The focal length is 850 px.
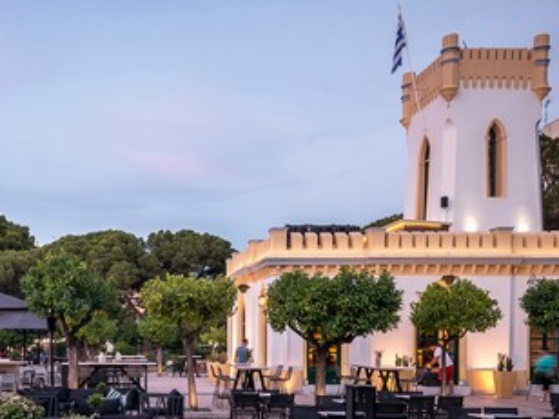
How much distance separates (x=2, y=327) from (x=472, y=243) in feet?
52.6

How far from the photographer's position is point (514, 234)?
3032 cm

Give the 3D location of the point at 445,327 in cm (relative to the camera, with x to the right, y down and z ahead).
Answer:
(397, 301, 2294)

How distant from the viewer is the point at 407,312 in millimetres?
28668

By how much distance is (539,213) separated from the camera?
110 ft

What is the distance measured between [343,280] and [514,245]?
1429 centimetres

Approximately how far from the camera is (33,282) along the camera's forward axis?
52.5 ft

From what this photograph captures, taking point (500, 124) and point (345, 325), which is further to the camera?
point (500, 124)

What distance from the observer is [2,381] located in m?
17.9

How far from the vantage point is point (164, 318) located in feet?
58.4

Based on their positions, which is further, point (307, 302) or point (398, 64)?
point (398, 64)

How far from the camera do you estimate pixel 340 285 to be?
677 inches

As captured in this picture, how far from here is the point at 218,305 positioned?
17.8 meters

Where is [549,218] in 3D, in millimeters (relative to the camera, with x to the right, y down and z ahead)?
(10836, 489, 39700)

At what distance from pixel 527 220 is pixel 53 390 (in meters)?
23.8

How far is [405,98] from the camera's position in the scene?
36.7m

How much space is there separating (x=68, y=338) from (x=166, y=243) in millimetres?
31292

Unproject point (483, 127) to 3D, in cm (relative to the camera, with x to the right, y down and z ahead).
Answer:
(688, -283, 3312)

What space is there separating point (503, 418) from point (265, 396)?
450cm

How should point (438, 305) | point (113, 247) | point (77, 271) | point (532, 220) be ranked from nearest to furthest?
point (77, 271) → point (438, 305) → point (532, 220) → point (113, 247)

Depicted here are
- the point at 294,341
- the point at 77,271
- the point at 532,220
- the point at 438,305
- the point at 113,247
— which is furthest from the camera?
the point at 113,247

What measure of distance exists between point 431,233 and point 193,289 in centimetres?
1407

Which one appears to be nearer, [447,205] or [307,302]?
[307,302]
